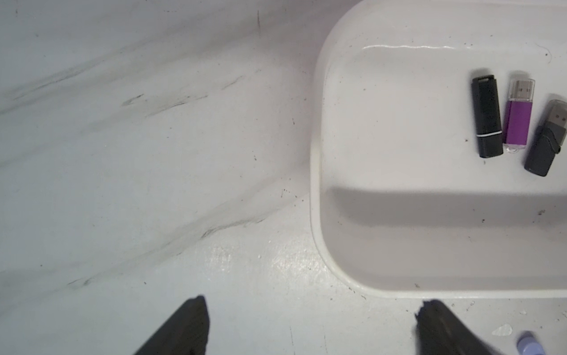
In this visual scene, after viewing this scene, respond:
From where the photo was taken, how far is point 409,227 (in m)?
0.236

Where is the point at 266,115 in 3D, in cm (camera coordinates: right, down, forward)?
(-1.1, -4.4, 22.4)

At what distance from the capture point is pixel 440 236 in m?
0.235

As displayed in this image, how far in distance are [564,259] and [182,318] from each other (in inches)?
9.95

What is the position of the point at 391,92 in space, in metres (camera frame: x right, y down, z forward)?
(0.081, -0.060, 0.212)

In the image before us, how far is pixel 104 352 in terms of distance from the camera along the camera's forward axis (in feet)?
0.907

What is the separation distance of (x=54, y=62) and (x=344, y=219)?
9.29 inches

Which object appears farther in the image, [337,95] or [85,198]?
[85,198]

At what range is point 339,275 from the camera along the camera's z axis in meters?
0.178

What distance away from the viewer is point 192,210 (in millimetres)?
245

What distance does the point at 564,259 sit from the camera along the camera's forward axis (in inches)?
7.78

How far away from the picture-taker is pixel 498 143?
208 mm

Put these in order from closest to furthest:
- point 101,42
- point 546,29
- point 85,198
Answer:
point 546,29, point 101,42, point 85,198

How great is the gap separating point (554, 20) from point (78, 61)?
0.316m

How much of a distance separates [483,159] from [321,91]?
0.504 feet

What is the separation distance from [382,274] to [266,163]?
0.361 ft

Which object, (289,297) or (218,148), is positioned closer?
(218,148)

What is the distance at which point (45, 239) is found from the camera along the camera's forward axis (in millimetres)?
258

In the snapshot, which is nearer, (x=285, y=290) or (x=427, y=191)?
(x=427, y=191)

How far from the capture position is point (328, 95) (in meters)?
0.215

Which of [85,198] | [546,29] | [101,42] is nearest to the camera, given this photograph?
[546,29]

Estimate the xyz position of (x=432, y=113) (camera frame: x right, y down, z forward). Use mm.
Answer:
(114, -46, 213)

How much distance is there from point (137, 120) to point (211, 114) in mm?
53
